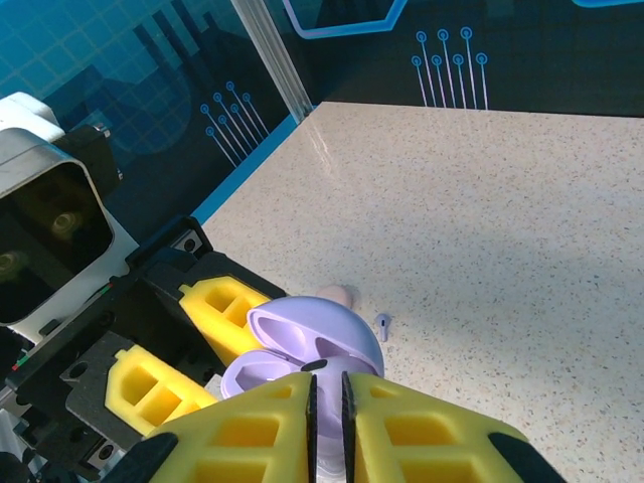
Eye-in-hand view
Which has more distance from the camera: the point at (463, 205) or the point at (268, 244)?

the point at (268, 244)

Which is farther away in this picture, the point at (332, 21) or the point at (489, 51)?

the point at (332, 21)

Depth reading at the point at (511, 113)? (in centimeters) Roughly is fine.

60 cm

